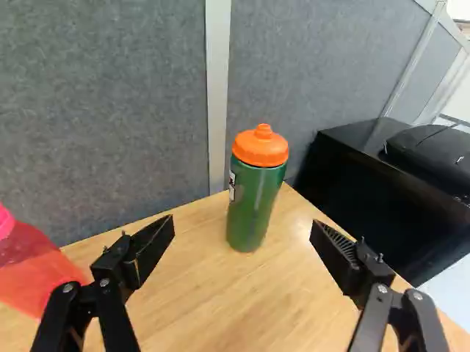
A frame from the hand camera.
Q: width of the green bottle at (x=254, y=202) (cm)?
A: 6.4 cm.
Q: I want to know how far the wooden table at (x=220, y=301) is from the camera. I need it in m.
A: 0.253 m.
